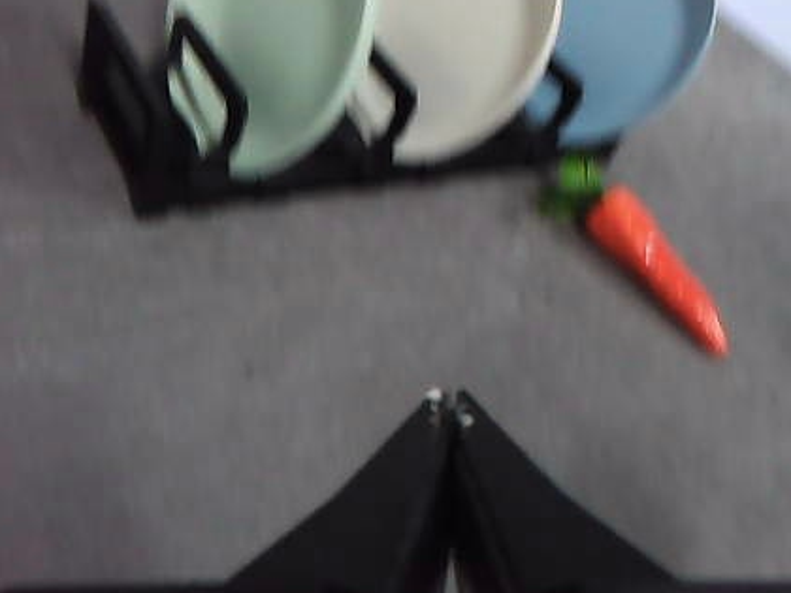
(1) Give a pixel on the black plate rack, and its distance along the optical axis in inches.
Solution: 142,115, 20 in
